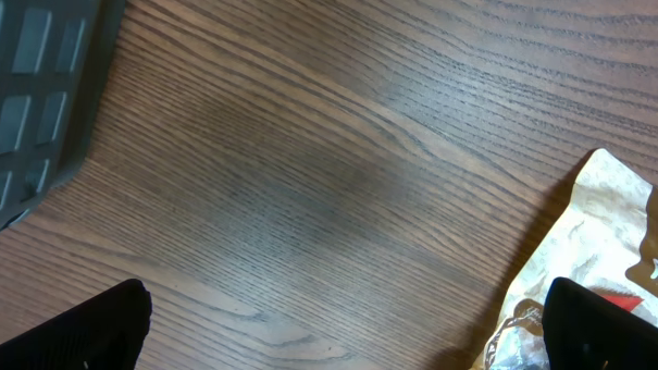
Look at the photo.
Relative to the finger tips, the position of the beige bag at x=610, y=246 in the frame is higher.
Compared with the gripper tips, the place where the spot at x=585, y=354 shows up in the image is lower.
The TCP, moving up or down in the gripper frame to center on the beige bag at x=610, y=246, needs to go 4.6 centimeters down.
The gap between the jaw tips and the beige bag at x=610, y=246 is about 17.7 centimeters.
